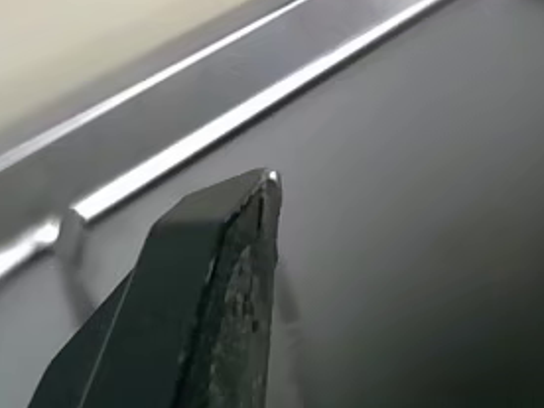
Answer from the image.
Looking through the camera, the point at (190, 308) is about 68mm away.
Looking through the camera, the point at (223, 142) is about 243mm away.
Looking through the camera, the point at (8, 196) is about 215mm away.
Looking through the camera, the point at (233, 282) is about 76mm away.
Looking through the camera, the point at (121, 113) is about 224mm away.
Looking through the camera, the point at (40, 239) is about 217mm away.
